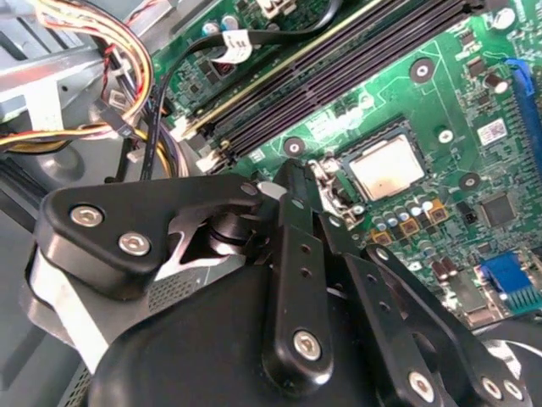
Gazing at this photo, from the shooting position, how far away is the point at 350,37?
0.16 meters

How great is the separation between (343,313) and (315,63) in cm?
12.4

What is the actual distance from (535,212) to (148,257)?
23.6cm

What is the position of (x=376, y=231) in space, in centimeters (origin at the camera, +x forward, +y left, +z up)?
(21.6, -6.8, -1.9)

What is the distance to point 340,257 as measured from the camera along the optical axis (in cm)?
10.1

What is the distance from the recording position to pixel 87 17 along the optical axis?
122 millimetres

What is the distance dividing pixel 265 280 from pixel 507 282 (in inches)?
7.95

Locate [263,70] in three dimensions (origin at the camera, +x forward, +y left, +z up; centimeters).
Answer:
(14.9, 0.3, 5.8)

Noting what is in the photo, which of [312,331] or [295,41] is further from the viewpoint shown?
[295,41]

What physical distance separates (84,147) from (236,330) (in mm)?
190

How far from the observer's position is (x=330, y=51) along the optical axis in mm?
159

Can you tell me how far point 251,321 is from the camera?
0.234 feet

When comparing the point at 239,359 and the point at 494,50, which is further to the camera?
the point at 494,50

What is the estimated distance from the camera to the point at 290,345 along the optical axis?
6.2 centimetres

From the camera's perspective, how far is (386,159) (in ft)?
0.61

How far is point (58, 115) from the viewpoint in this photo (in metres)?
0.15

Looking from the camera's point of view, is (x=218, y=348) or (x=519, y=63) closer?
(x=218, y=348)
